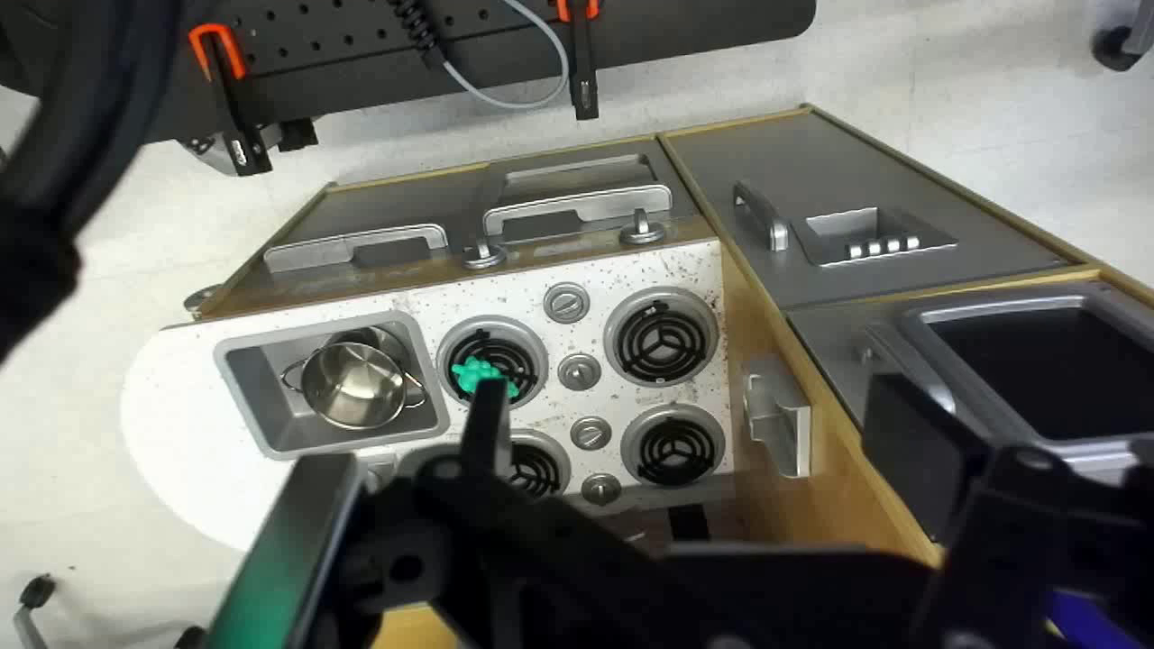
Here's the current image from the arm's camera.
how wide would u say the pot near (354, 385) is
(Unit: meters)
0.129 meters

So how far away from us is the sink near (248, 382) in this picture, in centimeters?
81.7 centimeters

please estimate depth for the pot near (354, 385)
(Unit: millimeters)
831 millimeters

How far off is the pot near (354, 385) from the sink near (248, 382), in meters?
0.127 meters

